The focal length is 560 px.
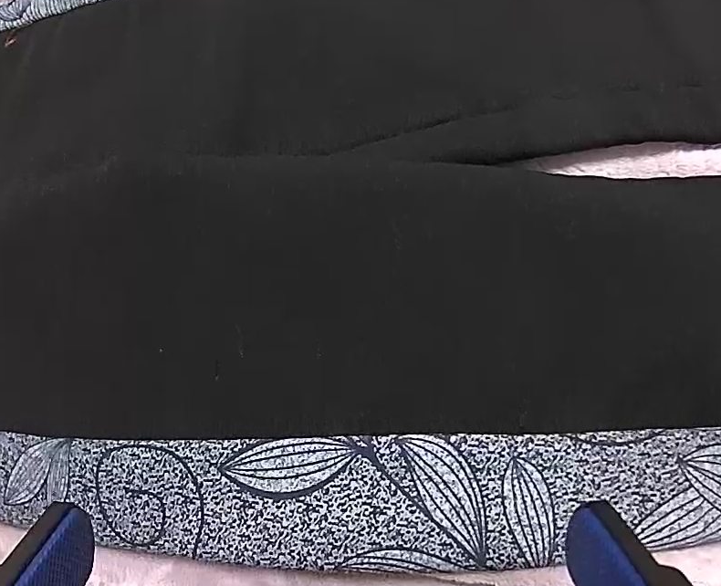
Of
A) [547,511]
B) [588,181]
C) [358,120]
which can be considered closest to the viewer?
[547,511]

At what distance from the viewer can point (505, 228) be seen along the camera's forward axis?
0.594 feet

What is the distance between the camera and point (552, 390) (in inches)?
6.68

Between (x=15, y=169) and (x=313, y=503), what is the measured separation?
0.775 ft

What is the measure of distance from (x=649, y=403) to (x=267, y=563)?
13.8cm

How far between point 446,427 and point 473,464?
1.5cm

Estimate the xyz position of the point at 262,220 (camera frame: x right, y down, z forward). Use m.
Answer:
(-0.035, -0.027, 0.201)

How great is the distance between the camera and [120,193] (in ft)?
0.75

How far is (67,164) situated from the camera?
0.25 meters

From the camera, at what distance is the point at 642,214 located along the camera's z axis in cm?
18.0

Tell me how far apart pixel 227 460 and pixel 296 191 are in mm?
98

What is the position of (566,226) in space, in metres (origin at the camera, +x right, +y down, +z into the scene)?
(0.069, -0.023, 0.180)

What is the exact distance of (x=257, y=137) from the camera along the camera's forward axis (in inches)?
9.53

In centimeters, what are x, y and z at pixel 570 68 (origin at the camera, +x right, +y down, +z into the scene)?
(9.6, -10.4, 22.9)

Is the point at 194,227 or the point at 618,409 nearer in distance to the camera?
the point at 618,409

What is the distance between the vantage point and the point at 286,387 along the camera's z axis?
18.8 cm

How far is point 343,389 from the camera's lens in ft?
0.60

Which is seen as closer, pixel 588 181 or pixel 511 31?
pixel 588 181

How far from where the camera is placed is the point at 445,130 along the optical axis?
0.23 meters

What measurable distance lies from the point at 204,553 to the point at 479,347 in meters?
0.12

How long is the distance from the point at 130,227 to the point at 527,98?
178mm

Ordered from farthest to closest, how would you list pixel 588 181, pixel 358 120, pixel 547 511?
pixel 358 120 → pixel 588 181 → pixel 547 511

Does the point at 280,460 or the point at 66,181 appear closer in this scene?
the point at 280,460
